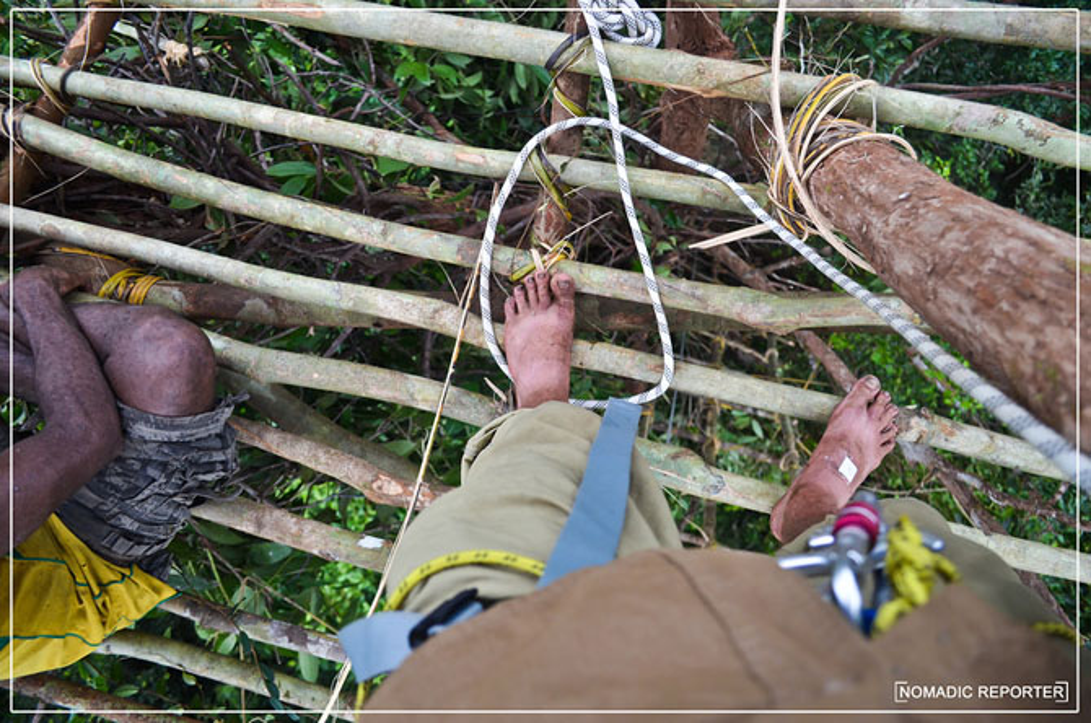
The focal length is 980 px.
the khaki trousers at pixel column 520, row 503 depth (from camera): 31.7 inches
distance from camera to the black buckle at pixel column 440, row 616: 26.7 inches
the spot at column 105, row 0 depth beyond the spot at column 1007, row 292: 21.5 inches
